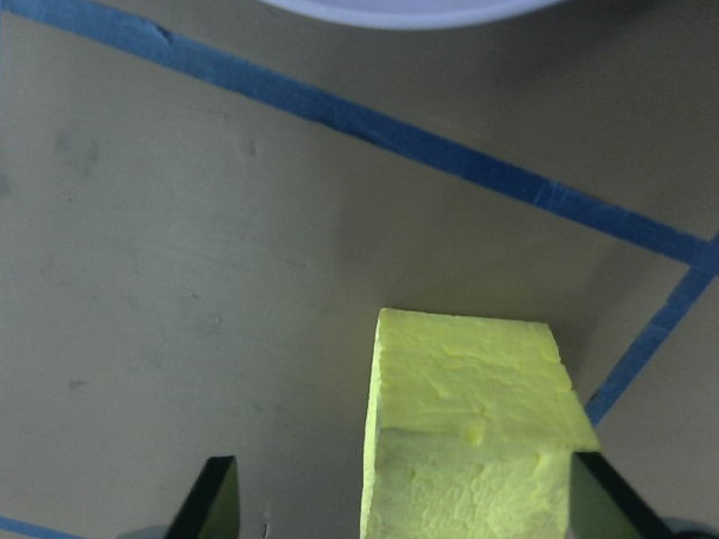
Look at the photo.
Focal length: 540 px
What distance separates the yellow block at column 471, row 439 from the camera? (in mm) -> 147 millimetres.
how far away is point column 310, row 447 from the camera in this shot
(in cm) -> 23.0 centimetres.
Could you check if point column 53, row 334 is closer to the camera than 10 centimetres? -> No.
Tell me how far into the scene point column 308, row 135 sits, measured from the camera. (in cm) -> 16.7 centimetres.
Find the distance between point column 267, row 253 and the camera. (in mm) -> 187 millimetres.
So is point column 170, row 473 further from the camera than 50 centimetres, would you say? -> No.
